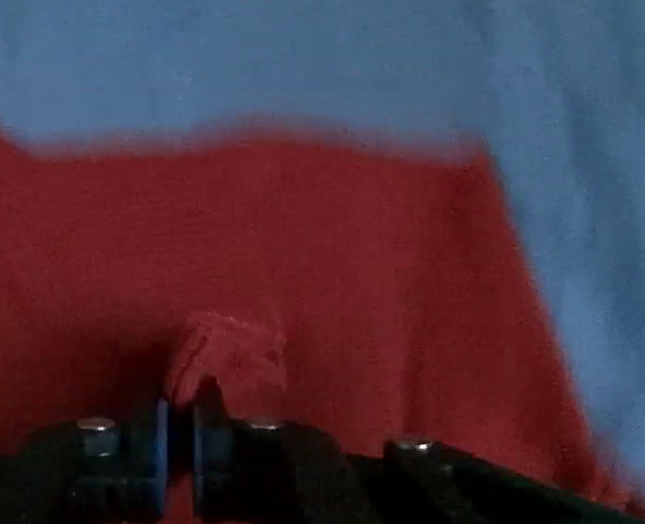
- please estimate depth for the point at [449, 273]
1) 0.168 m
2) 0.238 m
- 2) 0.238 m
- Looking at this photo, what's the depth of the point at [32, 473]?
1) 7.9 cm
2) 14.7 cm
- 1) 7.9 cm
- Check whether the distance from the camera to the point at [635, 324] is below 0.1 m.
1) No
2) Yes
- 1) No
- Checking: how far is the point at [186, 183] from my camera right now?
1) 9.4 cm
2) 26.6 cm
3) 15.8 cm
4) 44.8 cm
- 2) 26.6 cm
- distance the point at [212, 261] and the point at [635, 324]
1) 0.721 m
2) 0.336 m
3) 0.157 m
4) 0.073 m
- 3) 0.157 m
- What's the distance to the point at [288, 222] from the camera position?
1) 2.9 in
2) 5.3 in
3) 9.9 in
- 3) 9.9 in
